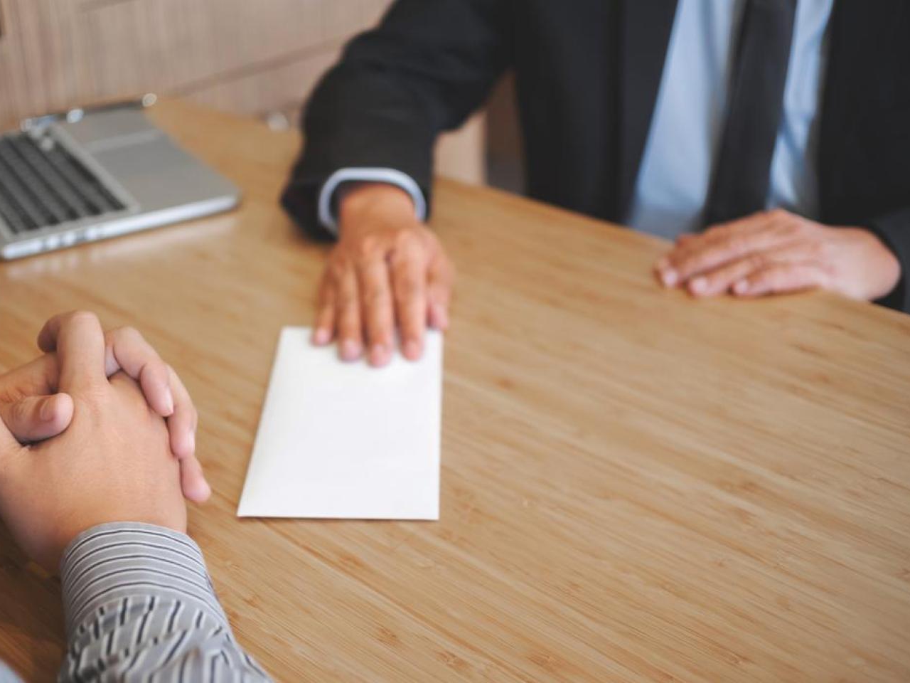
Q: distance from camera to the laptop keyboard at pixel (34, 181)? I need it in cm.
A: 122.3 centimeters.
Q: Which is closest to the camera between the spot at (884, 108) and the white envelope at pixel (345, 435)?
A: The white envelope at pixel (345, 435).
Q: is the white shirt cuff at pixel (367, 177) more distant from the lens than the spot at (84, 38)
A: No.
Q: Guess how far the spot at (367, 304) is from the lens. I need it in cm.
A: 105.1 centimeters.
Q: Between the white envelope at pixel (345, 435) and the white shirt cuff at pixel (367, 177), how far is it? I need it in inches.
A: 11.9 inches.
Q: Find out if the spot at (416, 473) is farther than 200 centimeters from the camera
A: No.
